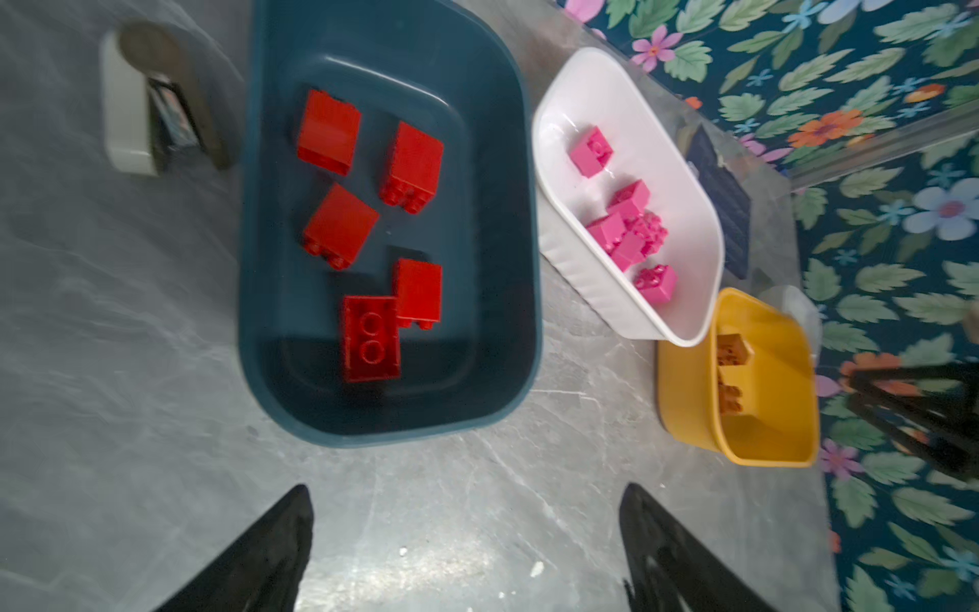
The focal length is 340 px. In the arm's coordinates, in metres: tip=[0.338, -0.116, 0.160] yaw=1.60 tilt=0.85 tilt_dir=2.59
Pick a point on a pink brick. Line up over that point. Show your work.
Pink brick: at (589, 154)
Going straight down, the gripper lands at: (354, 435)
Offset right in the image ≈ 0.197 m
Offset up in the image ≈ 0.234 m
Image right, in the arm's axes = (cos(yaw), sin(yaw)) = (cos(1.60), sin(1.60)) = (-0.029, 1.000)
Image up, in the arm's axes = (-sin(yaw), cos(yaw)) = (-1.000, -0.029)
Move = offset right · image right + offset up · image up = 0.197 · (-0.029, 1.000) + 0.234 · (-1.000, -0.029) = (-0.240, 0.190) m
Target = tip + move = (0.338, -0.116) + (-0.240, 0.190) = (0.098, 0.074) m
Length of the move = √((-0.240)² + 0.190²) = 0.306 m
Lined up already (within 0.02 m)? 0.306 ≥ 0.02, so no
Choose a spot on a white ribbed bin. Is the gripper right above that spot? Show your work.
White ribbed bin: at (593, 94)
Going straight down, the gripper lands at: (354, 435)
Offset right in the image ≈ 0.189 m
Offset up in the image ≈ 0.283 m
Image right, in the arm's axes = (cos(yaw), sin(yaw)) = (cos(1.60), sin(1.60)) = (-0.029, 1.000)
Image up, in the arm's axes = (-sin(yaw), cos(yaw)) = (-1.000, -0.029)
Move = offset right · image right + offset up · image up = 0.189 · (-0.029, 1.000) + 0.283 · (-1.000, -0.029) = (-0.288, 0.181) m
Target = tip + move = (0.338, -0.116) + (-0.288, 0.181) = (0.050, 0.065) m
Length of the move = √((-0.288)² + 0.181²) = 0.340 m
Lined up (within 0.02 m)? 0.340 ≥ 0.02, so no
